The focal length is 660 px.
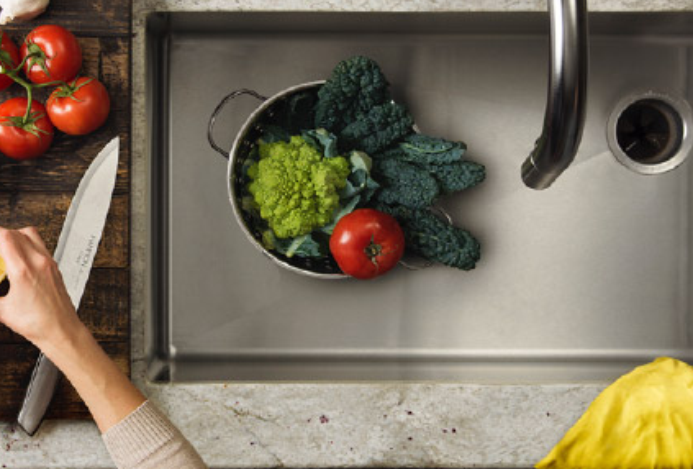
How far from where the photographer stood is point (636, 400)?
35.9 inches

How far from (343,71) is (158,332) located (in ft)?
1.57

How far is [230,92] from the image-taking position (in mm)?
1002

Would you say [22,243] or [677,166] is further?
[677,166]

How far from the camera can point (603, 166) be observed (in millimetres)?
1049

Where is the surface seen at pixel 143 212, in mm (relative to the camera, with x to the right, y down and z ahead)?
(-272, -30, 869)

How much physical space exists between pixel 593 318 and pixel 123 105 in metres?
0.78

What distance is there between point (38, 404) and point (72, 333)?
159 millimetres

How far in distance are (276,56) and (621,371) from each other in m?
0.73

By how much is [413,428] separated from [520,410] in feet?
0.48

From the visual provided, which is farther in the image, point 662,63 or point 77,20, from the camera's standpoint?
point 662,63

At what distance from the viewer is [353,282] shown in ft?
3.41

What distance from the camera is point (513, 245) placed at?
1.05 meters

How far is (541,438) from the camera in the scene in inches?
35.6

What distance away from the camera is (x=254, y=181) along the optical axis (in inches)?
37.2

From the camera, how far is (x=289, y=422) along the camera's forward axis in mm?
885

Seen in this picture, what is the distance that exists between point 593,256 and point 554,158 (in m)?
0.47

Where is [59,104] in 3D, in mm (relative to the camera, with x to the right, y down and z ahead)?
(-359, -163, 806)

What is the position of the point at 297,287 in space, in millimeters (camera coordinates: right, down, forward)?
(-78, 83, 1034)

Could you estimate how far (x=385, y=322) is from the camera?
104 centimetres

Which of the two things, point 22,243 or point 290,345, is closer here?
point 22,243
